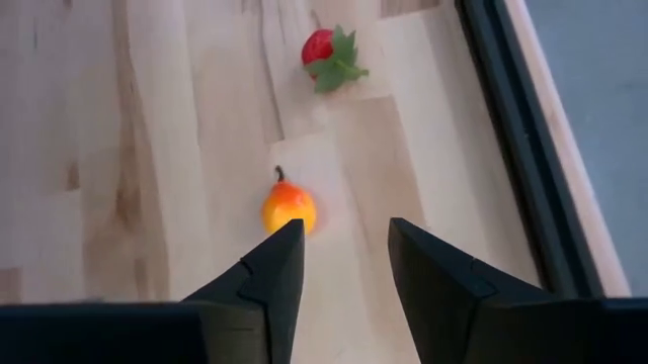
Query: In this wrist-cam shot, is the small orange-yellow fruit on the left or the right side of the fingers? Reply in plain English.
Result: For the small orange-yellow fruit, it's left.
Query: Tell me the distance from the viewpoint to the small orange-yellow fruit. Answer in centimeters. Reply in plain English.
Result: Depth: 18.0 cm.
